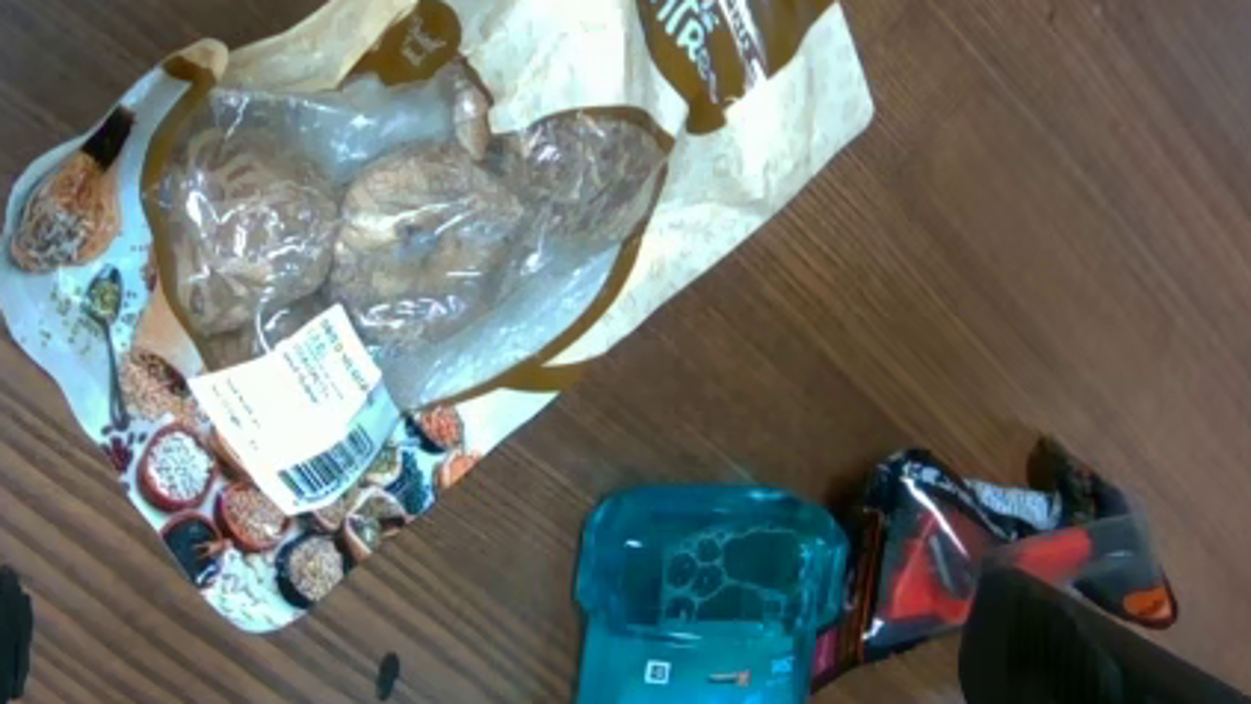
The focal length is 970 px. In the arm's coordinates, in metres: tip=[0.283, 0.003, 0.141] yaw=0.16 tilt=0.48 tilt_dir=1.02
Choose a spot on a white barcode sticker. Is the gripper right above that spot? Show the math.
White barcode sticker: pixel (297, 403)
Going straight down, the gripper lands at: (300, 381)
Gap right in the image: about -0.001 m
Gap up in the image: about -0.006 m
Image right, in the arm's axes = (cos(yaw), sin(yaw)) = (cos(0.16), sin(0.16)) = (0.987, 0.159)
Image up, in the arm's axes = (-sin(yaw), cos(yaw)) = (-0.159, 0.987)
Move = gap right * image right + gap up * image up = -0.001 * (0.987, 0.159) + (-0.006) * (-0.159, 0.987) = (0.000, -0.006) m
Goal = tip + move = (0.283, 0.003) + (0.000, -0.006) = (0.283, -0.003) m
Length of the move = sqrt(0.000^2 + (-0.006)^2) = 0.006 m
Lined up (within 0.02 m)? 0.006 < 0.02, so yes
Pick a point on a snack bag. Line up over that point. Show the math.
Snack bag: pixel (382, 205)
Going straight down, the gripper lands at: (300, 381)
Gap right in the image: about 0.017 m
Gap up in the image: about 0.039 m
Image right, in the arm's axes = (cos(yaw), sin(yaw)) = (cos(0.16), sin(0.16)) = (0.987, 0.159)
Image up, in the arm's axes = (-sin(yaw), cos(yaw)) = (-0.159, 0.987)
Move = gap right * image right + gap up * image up = 0.017 * (0.987, 0.159) + 0.039 * (-0.159, 0.987) = (0.011, 0.041) m
Goal = tip + move = (0.283, 0.003) + (0.011, 0.041) = (0.294, 0.044) m
Length of the move = sqrt(0.011^2 + 0.041^2) = 0.042 m
Already lined up (within 0.02 m)? 0.042 >= 0.02, so no
